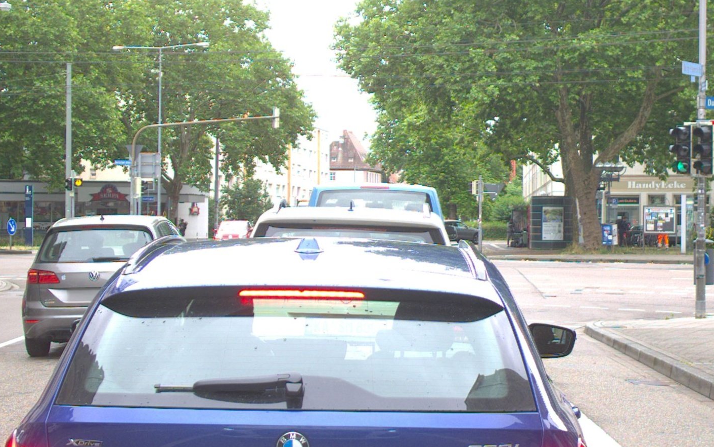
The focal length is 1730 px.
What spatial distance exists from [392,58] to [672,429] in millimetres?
59124

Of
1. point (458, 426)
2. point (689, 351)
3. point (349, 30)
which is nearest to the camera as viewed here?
point (458, 426)

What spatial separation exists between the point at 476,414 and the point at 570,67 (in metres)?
65.6

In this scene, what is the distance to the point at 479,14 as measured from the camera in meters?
69.0

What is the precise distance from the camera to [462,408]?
179 inches

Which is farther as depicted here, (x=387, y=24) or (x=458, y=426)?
(x=387, y=24)

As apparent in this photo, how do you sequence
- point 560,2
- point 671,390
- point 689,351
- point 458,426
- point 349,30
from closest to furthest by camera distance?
point 458,426
point 671,390
point 689,351
point 560,2
point 349,30

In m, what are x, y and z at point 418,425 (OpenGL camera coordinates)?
(0.16, -0.51, -4.39)

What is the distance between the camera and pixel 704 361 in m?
18.0

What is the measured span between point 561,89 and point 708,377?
63460 mm

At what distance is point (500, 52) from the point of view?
225ft

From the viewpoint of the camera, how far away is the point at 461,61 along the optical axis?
69500 millimetres

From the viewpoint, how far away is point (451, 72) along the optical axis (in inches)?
2750

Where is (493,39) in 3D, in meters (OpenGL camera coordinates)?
(5.49, 7.32, -69.61)

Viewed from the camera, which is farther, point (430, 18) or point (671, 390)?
point (430, 18)

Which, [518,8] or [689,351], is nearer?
[689,351]

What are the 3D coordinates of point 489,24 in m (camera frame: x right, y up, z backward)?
(5.26, 7.85, -68.97)

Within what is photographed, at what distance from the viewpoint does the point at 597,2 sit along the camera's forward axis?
7615cm

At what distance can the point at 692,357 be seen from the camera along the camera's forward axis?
18.6 metres

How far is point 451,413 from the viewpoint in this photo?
4.48 metres

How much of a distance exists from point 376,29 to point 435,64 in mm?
4079

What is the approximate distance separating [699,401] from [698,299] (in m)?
18.4

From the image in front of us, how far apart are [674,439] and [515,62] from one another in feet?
187
